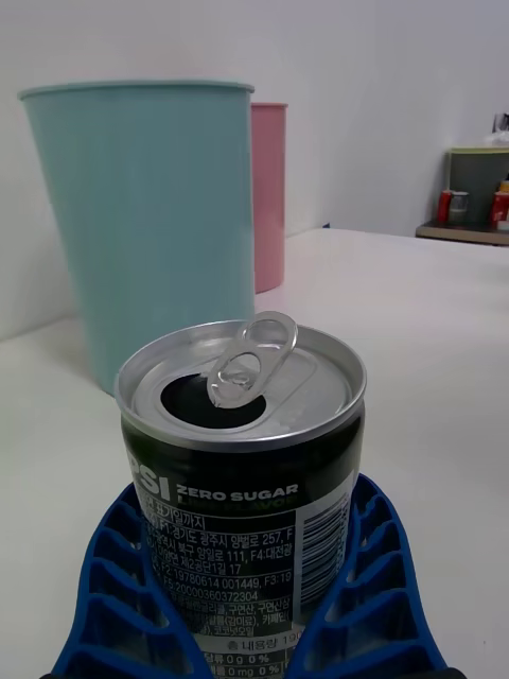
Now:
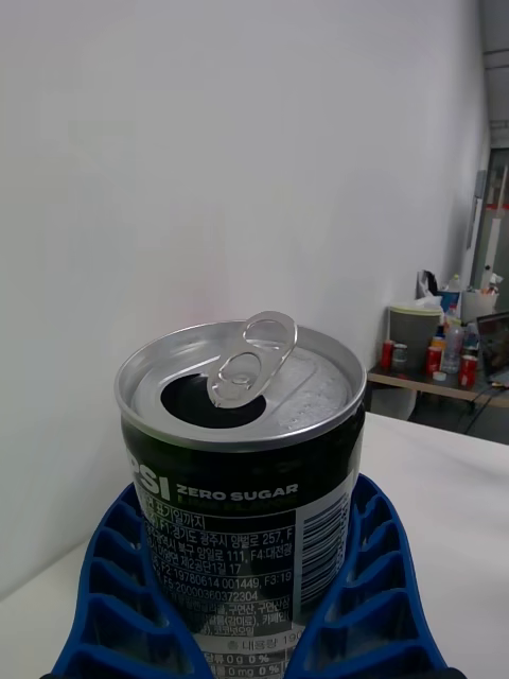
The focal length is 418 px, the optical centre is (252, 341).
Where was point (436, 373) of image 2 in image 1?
[501, 223]
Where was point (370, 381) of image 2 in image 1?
[423, 236]
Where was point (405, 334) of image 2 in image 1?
[468, 180]
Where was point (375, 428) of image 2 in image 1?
[404, 245]
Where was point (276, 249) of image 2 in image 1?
[283, 27]
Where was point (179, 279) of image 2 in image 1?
[144, 34]
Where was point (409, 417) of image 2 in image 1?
hidden
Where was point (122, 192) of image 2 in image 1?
out of view
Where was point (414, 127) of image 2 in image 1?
out of view
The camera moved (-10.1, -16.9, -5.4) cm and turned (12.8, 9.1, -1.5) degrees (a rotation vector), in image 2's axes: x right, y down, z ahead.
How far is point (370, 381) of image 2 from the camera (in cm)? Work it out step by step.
Match in image 1: (423, 236)
Lens distortion: small
Without the rotation = (423, 236) rotated by (-12.8, -9.1, 1.5) degrees = (347, 338)
Disparity in y = 338 - 381 = -43 px
Pixels from centre = 338 - 341 = -3 px
Depth = (focal length * move down - pixels from centre * move ahead) / disparity = (418 * (-16.9) - (-3) * (-5.4)) / (-43) = (-7064.2 - 16.2) / (-43) = -7080.4 / (-43) = 164.7 cm
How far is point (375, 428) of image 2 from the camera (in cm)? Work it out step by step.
Match in image 1: (404, 245)
Lens distortion: small
Without the rotation = (404, 245) rotated by (-12.8, -9.1, 1.5) degrees = (331, 345)
Disparity in y = 345 - 428 = -83 px
Pixels from centre = 345 - 341 = 4 px
Depth = (focal length * move down - pixels from centre * move ahead) / disparity = (418 * (-16.9) - 4 * (-5.4)) / (-83) = (-7064.2 - (-21.6)) / (-83) = -7042.6 / (-83) = 84.9 cm
